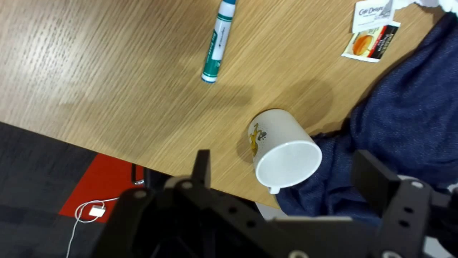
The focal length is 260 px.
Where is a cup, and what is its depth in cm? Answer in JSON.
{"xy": [287, 152], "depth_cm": 37.9}
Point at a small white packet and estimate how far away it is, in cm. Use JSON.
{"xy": [374, 11], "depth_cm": 33.0}
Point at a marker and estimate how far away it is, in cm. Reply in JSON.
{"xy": [226, 11], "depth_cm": 28.6}
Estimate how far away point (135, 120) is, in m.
0.369
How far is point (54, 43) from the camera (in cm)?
28.5
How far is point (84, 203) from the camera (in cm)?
152.4
